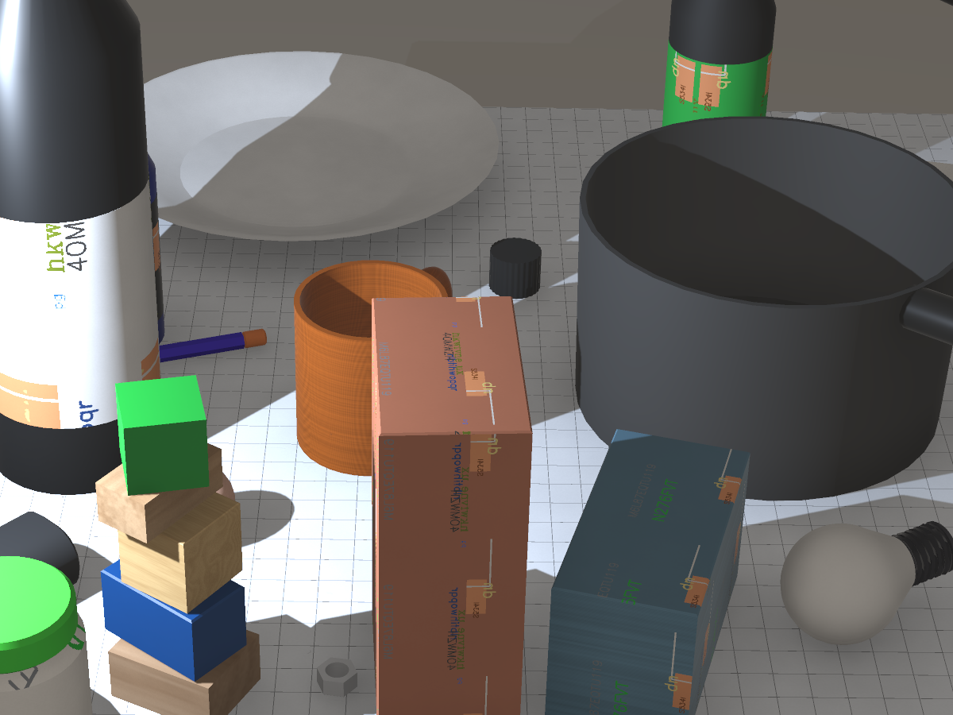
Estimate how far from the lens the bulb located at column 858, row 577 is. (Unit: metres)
About 1.057 m.
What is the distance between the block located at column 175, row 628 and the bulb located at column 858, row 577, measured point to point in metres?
0.304 m or so.
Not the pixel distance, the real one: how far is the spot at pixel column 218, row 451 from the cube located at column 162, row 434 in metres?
Estimated: 0.046 m.
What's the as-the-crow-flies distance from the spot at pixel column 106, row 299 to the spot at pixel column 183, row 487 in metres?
They're about 0.171 m apart.
